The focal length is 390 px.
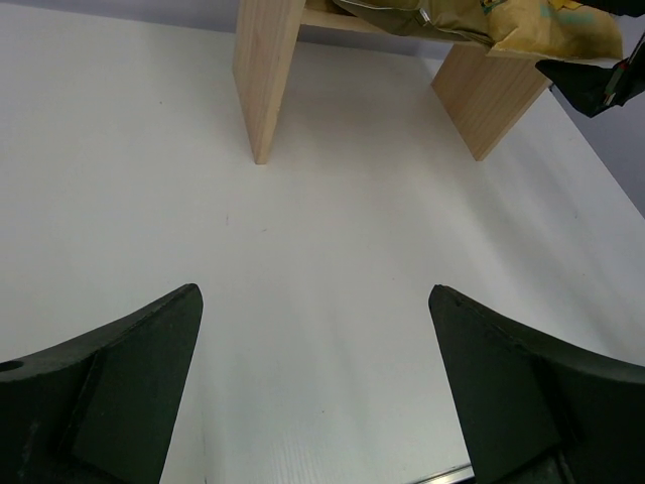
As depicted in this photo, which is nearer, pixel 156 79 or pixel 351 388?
pixel 351 388

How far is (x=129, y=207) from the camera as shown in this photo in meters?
0.447

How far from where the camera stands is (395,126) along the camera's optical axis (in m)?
0.662

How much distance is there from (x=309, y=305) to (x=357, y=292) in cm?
6.2

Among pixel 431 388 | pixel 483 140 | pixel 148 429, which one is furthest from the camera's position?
pixel 483 140

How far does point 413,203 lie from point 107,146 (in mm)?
415

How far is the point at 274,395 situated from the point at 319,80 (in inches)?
20.41

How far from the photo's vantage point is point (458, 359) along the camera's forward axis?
124 millimetres

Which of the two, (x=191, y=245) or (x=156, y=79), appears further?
(x=156, y=79)

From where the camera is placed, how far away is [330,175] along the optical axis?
0.560 metres

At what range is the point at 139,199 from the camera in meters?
0.457

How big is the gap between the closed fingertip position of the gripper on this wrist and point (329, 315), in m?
0.303

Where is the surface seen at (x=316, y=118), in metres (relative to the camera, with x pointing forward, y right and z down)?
(0.615, -0.011, -0.199)

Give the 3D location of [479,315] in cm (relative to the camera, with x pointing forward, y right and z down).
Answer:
(11.1, 4.4, 2.0)

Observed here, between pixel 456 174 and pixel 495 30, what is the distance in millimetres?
271

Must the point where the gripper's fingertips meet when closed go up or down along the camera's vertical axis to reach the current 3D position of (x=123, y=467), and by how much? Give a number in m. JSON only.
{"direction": "down", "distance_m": 0.032}

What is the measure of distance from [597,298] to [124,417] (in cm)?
67.0

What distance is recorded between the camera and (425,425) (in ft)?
1.350

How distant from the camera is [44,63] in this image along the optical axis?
20.56 inches

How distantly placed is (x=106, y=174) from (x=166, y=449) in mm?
427

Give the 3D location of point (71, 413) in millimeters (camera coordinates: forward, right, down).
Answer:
(71, -46, 31)

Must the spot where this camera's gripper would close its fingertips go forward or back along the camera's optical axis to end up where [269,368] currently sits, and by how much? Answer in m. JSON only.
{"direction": "forward", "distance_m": 0.248}

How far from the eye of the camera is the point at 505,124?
613 millimetres

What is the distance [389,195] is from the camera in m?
0.572

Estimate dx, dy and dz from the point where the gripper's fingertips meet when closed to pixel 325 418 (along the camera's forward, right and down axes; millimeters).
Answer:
(237, 3, 152)

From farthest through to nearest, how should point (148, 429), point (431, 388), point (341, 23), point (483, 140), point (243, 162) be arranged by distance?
point (483, 140) → point (243, 162) → point (431, 388) → point (341, 23) → point (148, 429)
